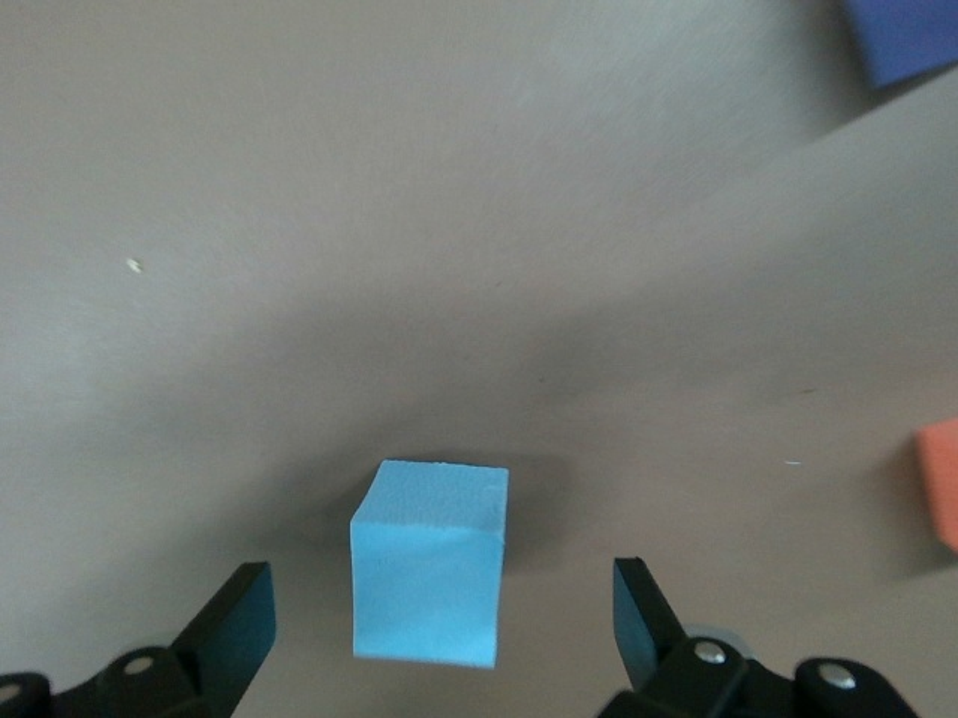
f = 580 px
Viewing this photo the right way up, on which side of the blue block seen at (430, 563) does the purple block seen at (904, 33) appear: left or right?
right
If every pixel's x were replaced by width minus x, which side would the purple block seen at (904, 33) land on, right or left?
left
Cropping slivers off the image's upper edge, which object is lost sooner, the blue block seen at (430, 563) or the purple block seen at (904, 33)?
the purple block
